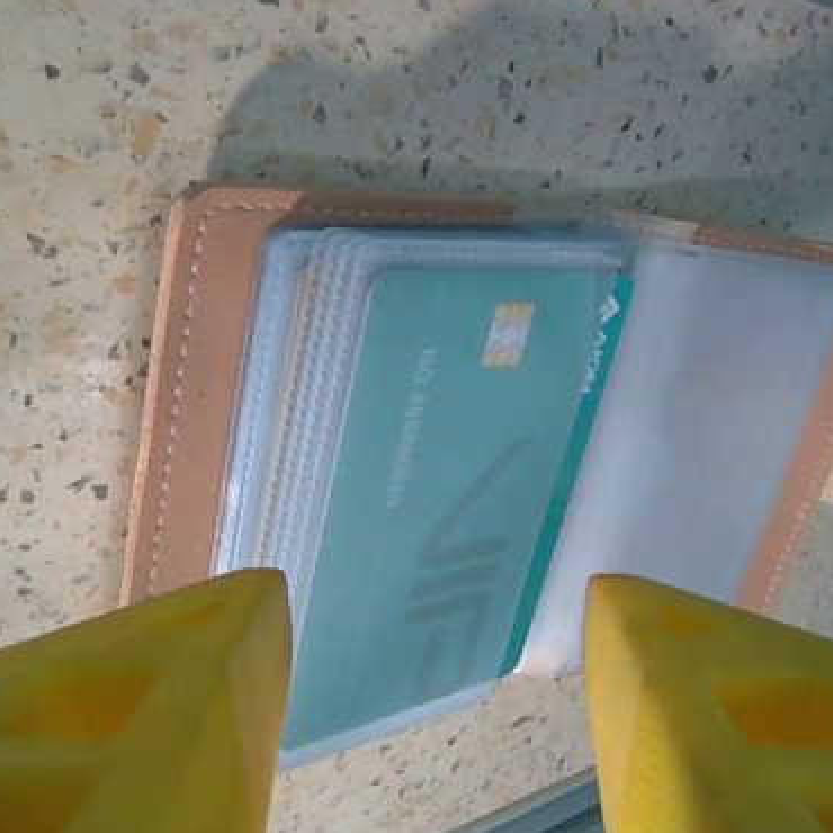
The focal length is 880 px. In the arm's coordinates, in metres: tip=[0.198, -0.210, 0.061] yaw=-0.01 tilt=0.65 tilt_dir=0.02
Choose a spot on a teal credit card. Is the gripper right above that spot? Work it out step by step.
Teal credit card: at (476, 356)
Going straight down, the gripper lands at: (264, 445)
Offset right in the picture ≈ 0.035 m
Offset up in the picture ≈ 0.004 m
Picture right, in the arm's axes = (cos(yaw), sin(yaw)) = (cos(-0.01), sin(-0.01)) = (1.000, -0.010)
Picture up, in the arm's axes = (-sin(yaw), cos(yaw)) = (0.010, 1.000)
Move = offset right * picture right + offset up * picture up = 0.035 * (1.000, -0.010) + 0.004 * (0.010, 1.000) = (0.035, 0.004) m
New position = tip + move = (0.198, -0.210) + (0.035, 0.004) = (0.233, -0.206) m
Distance to move = sqrt(0.035^2 + 0.004^2) = 0.035 m
Lined up (within 0.02 m)? 0.035 >= 0.02, so no
